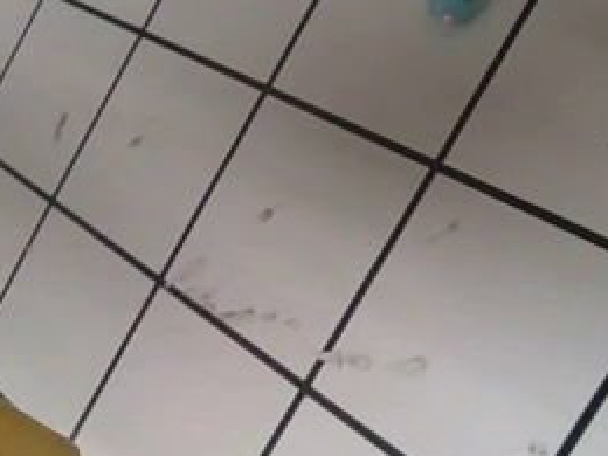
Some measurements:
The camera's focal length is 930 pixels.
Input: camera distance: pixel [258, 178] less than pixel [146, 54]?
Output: Yes
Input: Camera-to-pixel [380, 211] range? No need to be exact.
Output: 37 centimetres
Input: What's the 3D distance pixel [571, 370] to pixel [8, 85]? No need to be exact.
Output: 38 centimetres
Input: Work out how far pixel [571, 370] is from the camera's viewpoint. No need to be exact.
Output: 31 centimetres
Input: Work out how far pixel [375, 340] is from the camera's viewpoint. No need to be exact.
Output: 36 centimetres
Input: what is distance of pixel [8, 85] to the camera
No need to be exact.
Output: 55 centimetres
